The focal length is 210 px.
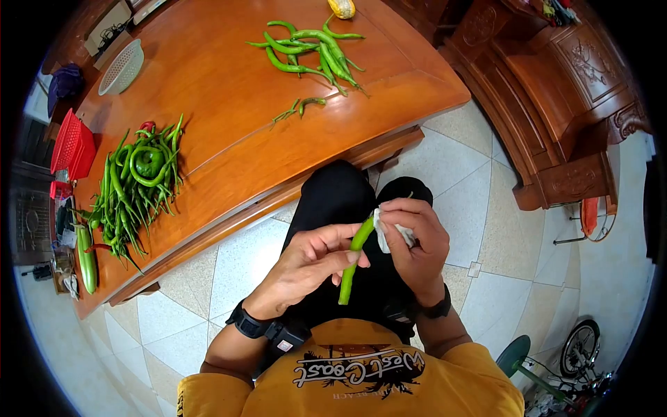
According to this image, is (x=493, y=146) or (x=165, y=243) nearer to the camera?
(x=165, y=243)

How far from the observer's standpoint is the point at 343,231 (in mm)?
241

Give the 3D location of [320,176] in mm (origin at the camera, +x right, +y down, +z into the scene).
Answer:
(-29, -61, 396)

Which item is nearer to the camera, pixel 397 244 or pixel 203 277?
pixel 397 244

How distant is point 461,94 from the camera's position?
0.953 feet

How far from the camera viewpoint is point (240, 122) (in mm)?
278

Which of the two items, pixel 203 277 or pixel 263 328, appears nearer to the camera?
pixel 263 328

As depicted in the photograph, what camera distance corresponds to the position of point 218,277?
785 millimetres

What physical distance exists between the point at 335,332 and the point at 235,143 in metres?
0.337

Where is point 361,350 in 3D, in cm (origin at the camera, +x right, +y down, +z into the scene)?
(3.4, 19.3, 24.5)

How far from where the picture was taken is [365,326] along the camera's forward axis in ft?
1.135

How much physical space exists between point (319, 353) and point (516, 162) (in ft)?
3.870

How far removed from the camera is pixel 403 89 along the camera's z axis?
0.288m

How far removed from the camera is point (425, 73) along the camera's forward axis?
0.292 meters

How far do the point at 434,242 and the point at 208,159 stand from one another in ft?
1.045

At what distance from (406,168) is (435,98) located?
0.582 metres

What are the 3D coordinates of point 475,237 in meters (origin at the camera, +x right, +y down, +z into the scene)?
(0.658, 0.134, 0.849)

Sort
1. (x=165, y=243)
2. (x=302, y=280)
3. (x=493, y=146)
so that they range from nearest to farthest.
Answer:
(x=302, y=280)
(x=165, y=243)
(x=493, y=146)

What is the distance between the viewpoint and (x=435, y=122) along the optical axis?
2.880 feet

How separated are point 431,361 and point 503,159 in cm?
116.3

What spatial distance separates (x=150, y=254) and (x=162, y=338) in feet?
3.358

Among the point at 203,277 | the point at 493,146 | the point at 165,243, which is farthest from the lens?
the point at 493,146

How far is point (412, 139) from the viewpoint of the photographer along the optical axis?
0.511 m
